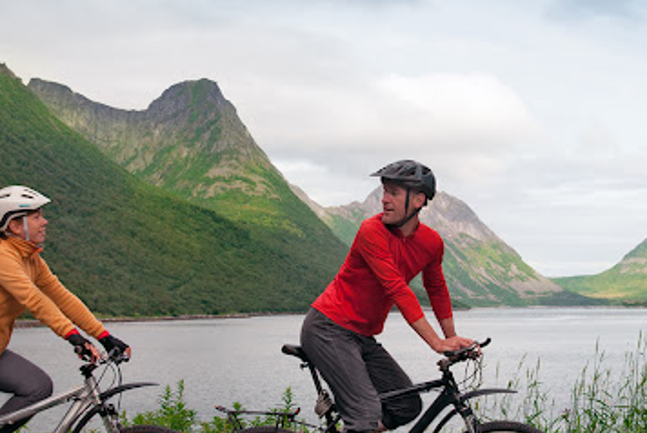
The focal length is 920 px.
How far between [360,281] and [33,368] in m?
2.49

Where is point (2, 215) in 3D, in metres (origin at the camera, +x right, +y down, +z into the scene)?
(-2.23, 0.00, 6.51)

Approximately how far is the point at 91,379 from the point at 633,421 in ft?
20.6

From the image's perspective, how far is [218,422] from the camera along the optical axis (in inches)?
500

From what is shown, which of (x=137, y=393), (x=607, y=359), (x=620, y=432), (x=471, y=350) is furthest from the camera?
(x=607, y=359)

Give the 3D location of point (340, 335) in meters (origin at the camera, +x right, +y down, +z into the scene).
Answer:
(0.13, 0.87, 6.67)

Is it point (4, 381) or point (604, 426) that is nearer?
point (4, 381)

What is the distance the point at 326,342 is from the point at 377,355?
0.43 meters

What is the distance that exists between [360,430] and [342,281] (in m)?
1.09

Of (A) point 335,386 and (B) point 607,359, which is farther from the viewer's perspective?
(B) point 607,359

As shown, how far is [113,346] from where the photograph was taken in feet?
20.3

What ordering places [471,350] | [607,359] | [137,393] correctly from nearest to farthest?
1. [471,350]
2. [137,393]
3. [607,359]

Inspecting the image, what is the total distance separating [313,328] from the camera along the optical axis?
6742 millimetres

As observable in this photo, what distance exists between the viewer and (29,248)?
6.60 metres

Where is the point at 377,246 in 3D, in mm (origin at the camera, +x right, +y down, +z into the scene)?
(376, 212, 6410)

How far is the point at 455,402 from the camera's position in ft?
21.7

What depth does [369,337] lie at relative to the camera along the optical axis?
6.82 metres

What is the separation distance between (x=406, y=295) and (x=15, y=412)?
285 centimetres

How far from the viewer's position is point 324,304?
6.71m

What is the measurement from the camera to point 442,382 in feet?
22.0

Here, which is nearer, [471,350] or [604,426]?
[471,350]

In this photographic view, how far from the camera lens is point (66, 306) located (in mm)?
6689

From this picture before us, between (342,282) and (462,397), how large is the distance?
1210mm
